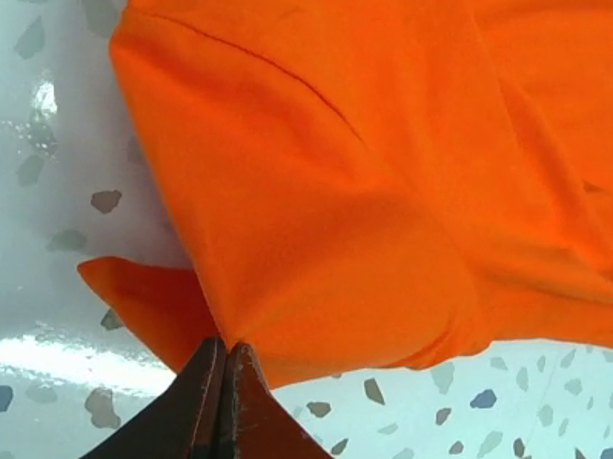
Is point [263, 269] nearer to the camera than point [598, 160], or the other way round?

point [263, 269]

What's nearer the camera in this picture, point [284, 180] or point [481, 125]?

point [284, 180]

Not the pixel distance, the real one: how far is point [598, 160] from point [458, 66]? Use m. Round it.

0.12 m

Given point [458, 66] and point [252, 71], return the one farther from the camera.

point [458, 66]

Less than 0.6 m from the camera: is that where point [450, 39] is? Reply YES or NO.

YES

